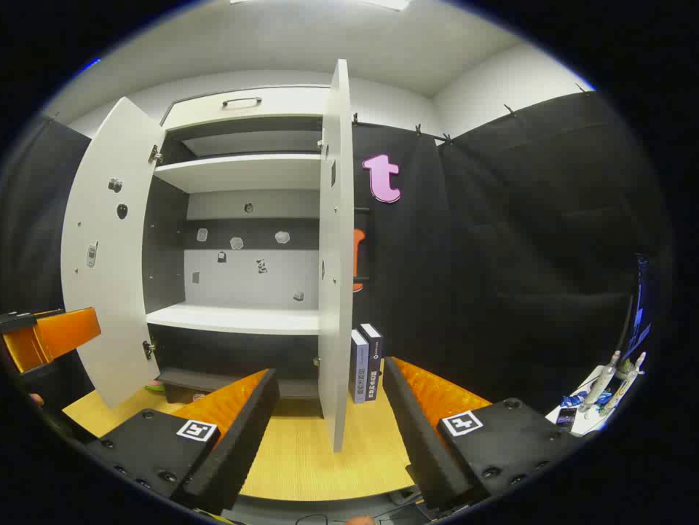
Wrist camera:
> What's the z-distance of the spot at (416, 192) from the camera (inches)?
42.0
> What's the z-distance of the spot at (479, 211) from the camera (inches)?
38.5
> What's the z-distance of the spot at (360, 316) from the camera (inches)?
39.5
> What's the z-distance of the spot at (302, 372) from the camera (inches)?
24.2
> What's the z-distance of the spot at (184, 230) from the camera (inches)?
25.8
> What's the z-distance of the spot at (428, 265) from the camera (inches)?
41.9
